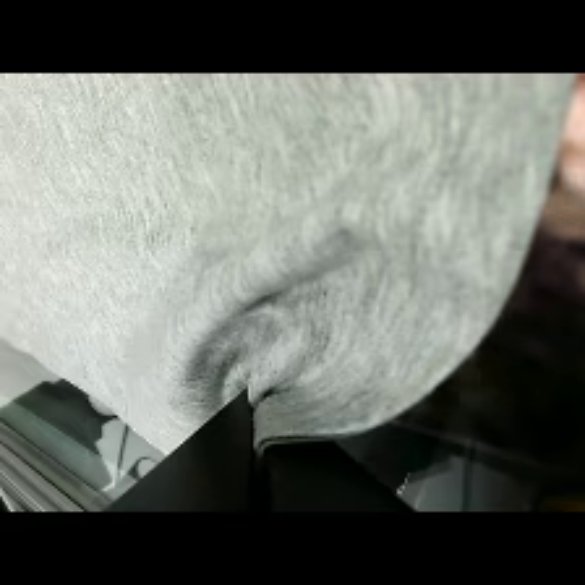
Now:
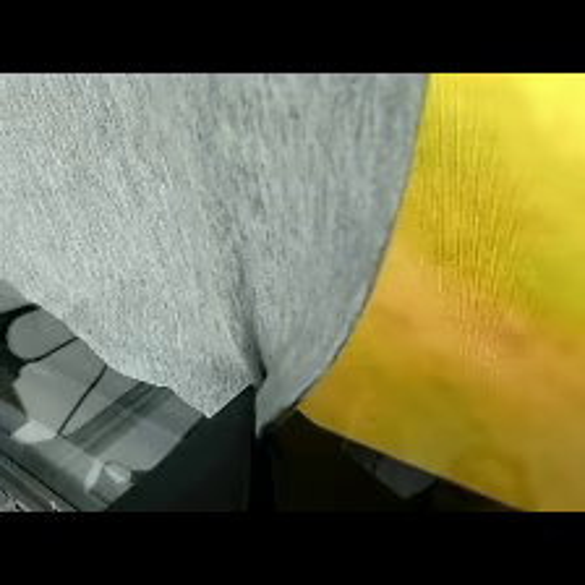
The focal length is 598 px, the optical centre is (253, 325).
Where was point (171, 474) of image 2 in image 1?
on the gripper
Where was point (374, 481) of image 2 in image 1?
on the gripper
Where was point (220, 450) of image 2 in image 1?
on the gripper
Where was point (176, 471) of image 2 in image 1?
on the gripper
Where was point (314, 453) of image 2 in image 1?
on the gripper
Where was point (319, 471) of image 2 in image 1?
on the gripper
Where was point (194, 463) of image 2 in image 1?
on the gripper
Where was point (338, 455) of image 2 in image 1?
on the gripper
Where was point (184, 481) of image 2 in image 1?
on the gripper
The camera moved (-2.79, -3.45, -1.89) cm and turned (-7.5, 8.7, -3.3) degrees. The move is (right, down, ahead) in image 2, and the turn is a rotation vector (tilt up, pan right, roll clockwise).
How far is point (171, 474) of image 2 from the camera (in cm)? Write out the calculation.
Match in image 1: it moves with the camera, so can't triangulate
Depth: about 13.3 cm
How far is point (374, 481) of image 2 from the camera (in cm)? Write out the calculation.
Match in image 1: it moves with the camera, so can't triangulate
Depth: about 13.1 cm
